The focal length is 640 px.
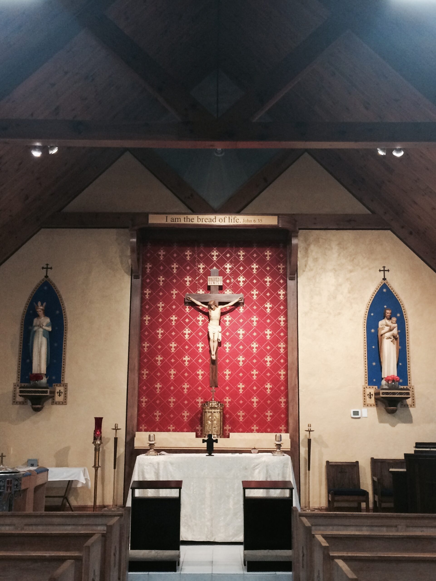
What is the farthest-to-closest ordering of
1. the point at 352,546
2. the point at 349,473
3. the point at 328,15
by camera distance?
the point at 349,473, the point at 328,15, the point at 352,546

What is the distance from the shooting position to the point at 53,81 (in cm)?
671

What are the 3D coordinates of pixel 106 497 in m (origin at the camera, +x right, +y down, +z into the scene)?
(-1.38, 2.55, 7.84)

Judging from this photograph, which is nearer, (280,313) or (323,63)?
(323,63)

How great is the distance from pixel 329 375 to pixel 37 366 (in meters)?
3.70

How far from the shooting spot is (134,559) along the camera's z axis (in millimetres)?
5250

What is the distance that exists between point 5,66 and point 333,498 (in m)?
5.95

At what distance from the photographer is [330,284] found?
27.5 ft

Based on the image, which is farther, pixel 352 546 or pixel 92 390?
pixel 92 390

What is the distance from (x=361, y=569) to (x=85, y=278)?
6102 mm

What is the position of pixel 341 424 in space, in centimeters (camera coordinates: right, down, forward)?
(157, 170, 806)

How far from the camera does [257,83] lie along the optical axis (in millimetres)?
5715

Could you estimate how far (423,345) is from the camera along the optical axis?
8258 mm

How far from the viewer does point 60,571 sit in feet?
8.38

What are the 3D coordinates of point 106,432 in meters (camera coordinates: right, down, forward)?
(-1.41, 1.78, 8.01)

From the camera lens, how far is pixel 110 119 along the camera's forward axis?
826 centimetres

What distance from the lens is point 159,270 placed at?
27.8 feet

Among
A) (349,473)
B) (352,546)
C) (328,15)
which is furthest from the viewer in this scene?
(349,473)

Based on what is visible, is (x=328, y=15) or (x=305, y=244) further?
(x=305, y=244)

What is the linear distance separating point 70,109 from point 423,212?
4.38m

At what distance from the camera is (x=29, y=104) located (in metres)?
6.79

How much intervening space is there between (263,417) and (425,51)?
4632mm

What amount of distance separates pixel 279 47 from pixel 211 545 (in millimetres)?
5636
